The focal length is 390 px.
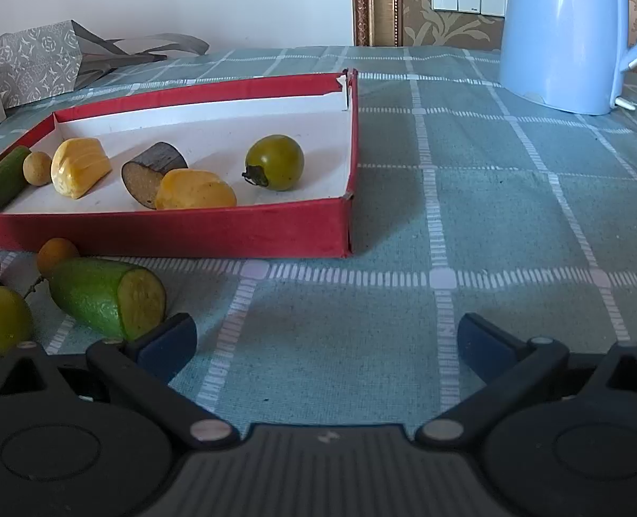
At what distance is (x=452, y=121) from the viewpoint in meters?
0.318

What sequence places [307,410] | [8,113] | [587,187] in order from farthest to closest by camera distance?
[8,113], [587,187], [307,410]

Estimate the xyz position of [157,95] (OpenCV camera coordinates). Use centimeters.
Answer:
(-15.3, -15.1, 33.0)

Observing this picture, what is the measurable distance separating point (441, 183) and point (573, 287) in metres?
0.111

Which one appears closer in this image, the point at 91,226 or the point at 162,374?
the point at 162,374

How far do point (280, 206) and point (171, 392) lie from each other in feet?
0.375

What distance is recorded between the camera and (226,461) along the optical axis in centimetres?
5.2

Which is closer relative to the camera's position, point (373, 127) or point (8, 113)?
point (373, 127)

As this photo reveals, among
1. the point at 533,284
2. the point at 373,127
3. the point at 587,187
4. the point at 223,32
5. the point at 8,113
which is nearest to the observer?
the point at 533,284

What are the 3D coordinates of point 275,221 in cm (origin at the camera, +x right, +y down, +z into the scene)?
(-2.0, -1.6, 17.9)

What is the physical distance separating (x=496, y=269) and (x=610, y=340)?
0.069 meters

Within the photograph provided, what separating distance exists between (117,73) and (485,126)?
568mm

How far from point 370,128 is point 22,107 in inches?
24.05

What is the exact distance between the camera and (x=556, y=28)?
0.996 feet

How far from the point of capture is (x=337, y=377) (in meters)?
0.149

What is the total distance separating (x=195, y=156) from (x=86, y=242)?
0.119m

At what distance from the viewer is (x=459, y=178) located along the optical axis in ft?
0.812

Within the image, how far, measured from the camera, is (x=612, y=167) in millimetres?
251

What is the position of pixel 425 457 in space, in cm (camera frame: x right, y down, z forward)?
(1.6, 3.0, 5.3)

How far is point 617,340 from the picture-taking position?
0.464 ft

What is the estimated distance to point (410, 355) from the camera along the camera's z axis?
0.153 meters

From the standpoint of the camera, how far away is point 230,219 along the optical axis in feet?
0.584

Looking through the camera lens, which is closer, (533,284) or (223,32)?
(533,284)
